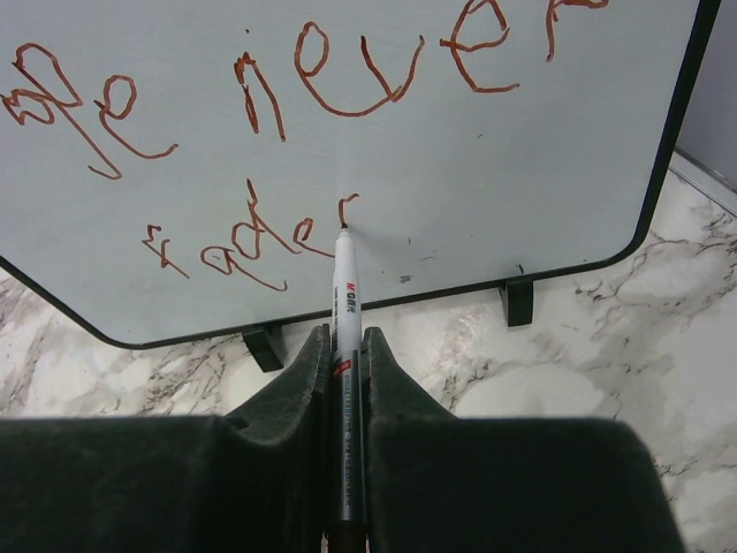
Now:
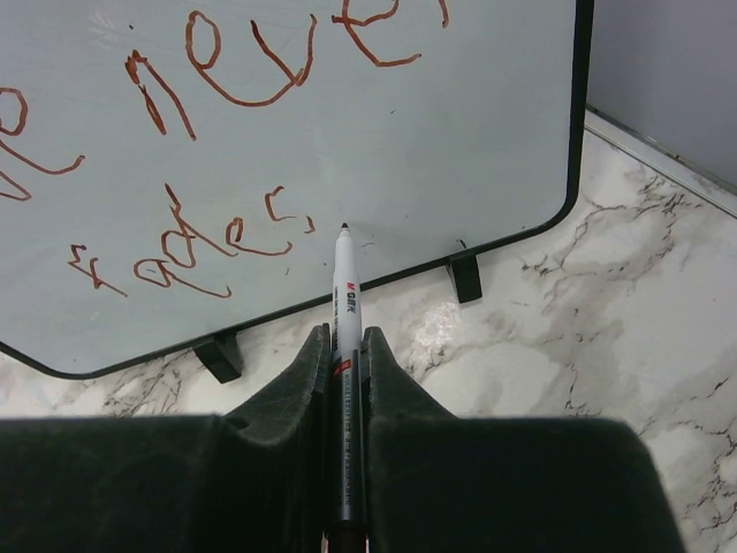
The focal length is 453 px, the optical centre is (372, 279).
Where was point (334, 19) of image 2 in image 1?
[442, 42]
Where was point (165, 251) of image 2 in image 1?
[233, 241]
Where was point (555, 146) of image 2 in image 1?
[632, 179]
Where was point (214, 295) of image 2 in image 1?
[271, 287]
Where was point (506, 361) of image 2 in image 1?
[549, 382]
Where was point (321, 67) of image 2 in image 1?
[420, 86]
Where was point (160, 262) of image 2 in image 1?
[227, 250]
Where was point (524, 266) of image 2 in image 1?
[577, 290]
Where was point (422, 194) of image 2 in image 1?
[491, 212]
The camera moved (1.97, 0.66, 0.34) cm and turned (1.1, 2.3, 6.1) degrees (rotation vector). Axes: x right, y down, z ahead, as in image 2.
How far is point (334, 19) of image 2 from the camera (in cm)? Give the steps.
Match in image 1: (442, 42)
Lens distortion: small
With the camera's turn undone = (442, 42) rotated by (-1.1, -2.3, -6.1) degrees = (398, 49)
Parallax in x = 398 - 334 = 64 px
Pixels from centre = 398 - 372 = 26 px
Depth = (focal length * move right - pixels from centre * move ahead) / parallax = (453 * 1.97 - 26 * 0.34) / 64 = (892.41 - 8.84) / 64 = 883.57 / 64 = 13.8 cm
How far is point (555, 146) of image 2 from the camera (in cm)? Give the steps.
Match in image 1: (632, 179)
Lens distortion: small
With the camera's turn undone = (632, 179) rotated by (-1.1, -2.3, -6.1) degrees = (596, 165)
Parallax in x = 596 - 555 = 41 px
Pixels from centre = 596 - 372 = 224 px
Depth = (focal length * move right - pixels from centre * move ahead) / parallax = (453 * 1.97 - 224 * 0.34) / 41 = (892.41 - 76.16) / 41 = 816.25 / 41 = 19.9 cm
